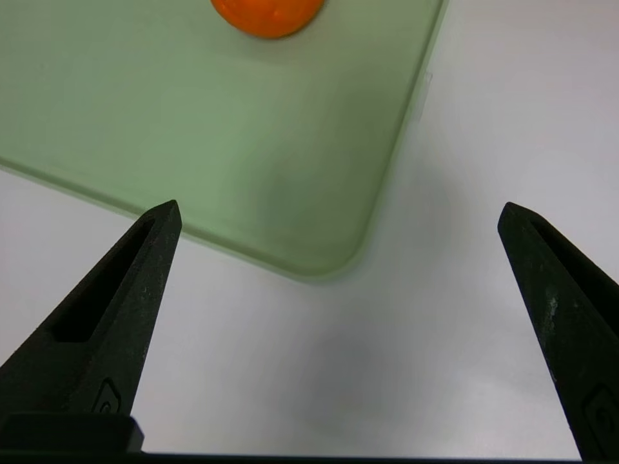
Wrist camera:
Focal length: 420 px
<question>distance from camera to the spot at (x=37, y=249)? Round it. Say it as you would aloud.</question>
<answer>thirty-one centimetres</answer>
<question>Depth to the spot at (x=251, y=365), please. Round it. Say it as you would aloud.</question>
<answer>twenty-six centimetres</answer>
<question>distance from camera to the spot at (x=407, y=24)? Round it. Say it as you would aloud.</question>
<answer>twenty-five centimetres</answer>
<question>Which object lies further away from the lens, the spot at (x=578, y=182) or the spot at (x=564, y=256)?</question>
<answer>the spot at (x=578, y=182)</answer>
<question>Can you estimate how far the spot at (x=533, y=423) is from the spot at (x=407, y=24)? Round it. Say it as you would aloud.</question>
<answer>twenty-three centimetres</answer>
